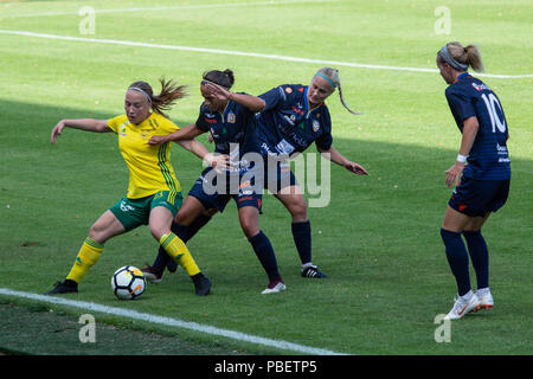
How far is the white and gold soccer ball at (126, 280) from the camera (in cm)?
1695.3
